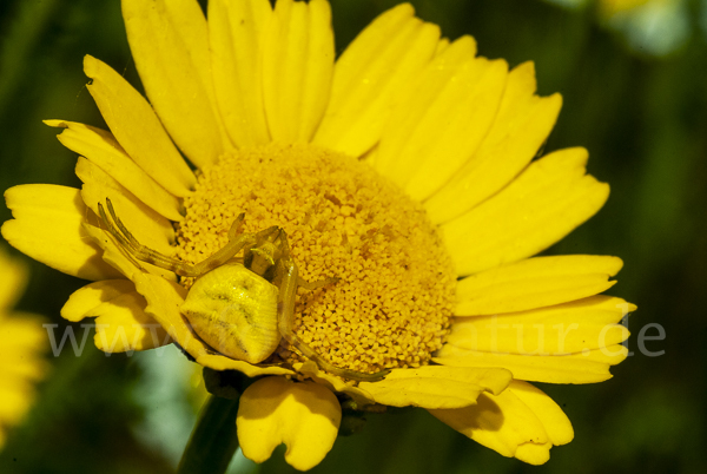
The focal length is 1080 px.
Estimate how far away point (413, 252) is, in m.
0.069
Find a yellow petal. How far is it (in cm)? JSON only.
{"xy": [532, 366], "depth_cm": 6.4}
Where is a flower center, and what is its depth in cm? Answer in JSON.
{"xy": [335, 245], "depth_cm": 6.5}
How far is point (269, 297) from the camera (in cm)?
6.0
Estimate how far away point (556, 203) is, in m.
0.077
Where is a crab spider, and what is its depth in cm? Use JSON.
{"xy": [239, 293], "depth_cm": 5.9}
